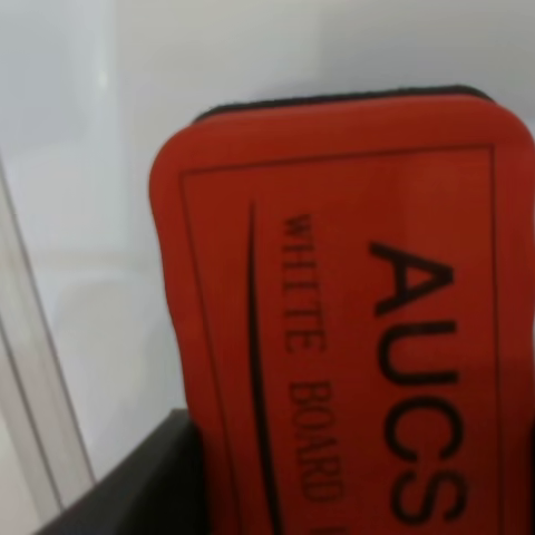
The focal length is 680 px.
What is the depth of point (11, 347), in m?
0.176
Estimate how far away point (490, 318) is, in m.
0.103
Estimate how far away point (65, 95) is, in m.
0.152
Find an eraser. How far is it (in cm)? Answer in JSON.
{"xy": [357, 301], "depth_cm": 10.2}
